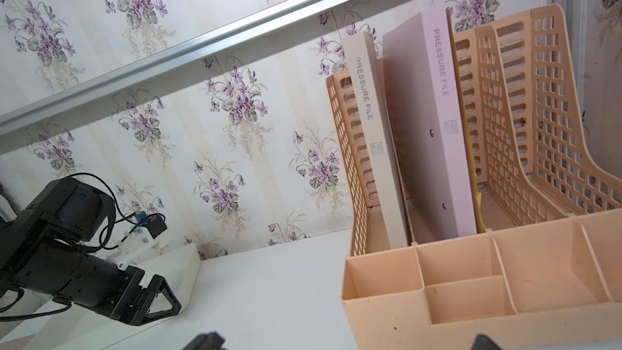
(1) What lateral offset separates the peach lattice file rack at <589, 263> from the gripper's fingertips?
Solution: right 0.241 metres
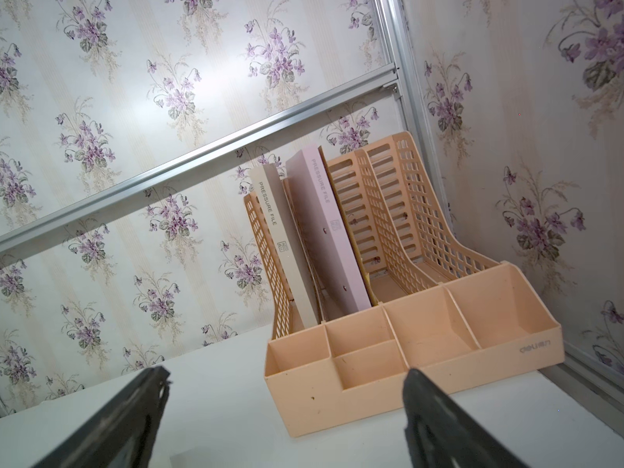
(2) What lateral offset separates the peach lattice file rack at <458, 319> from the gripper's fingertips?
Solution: right 0.218 metres
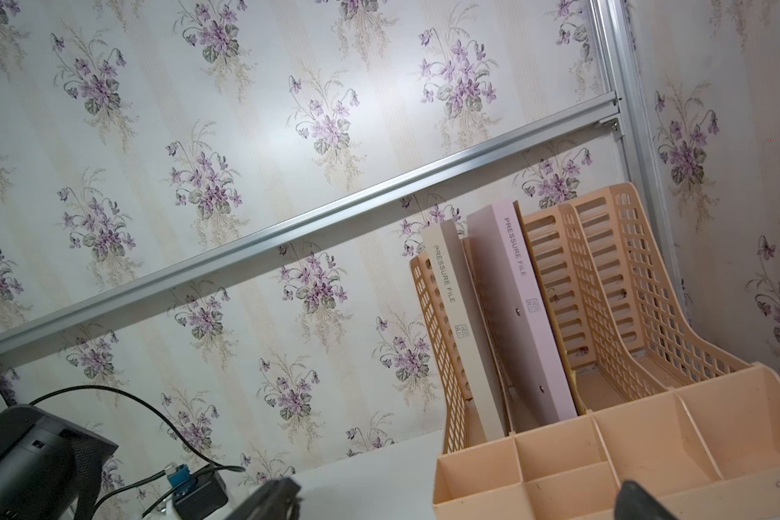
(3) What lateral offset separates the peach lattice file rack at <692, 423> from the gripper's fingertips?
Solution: right 0.220 metres
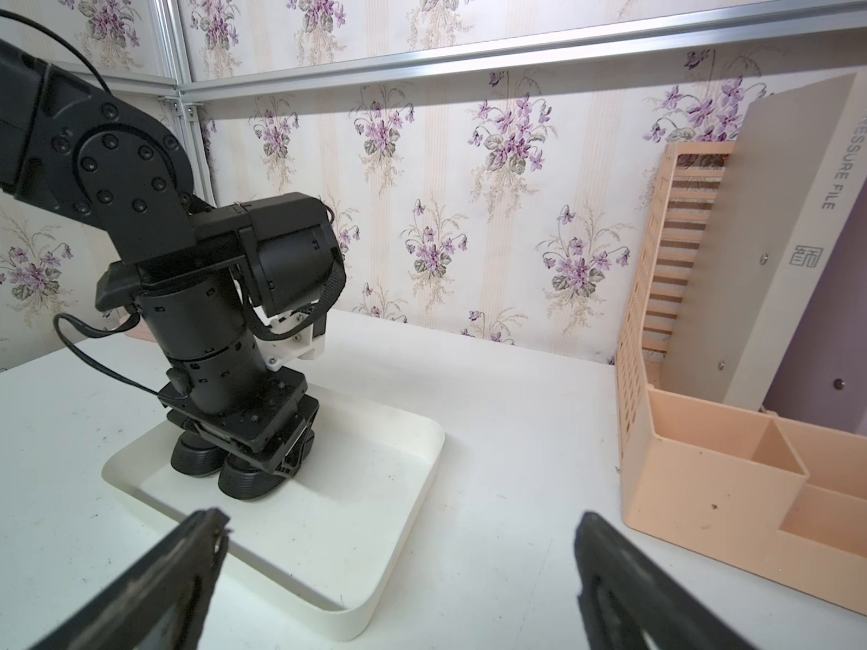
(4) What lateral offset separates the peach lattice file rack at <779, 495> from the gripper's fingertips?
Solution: right 0.256 metres
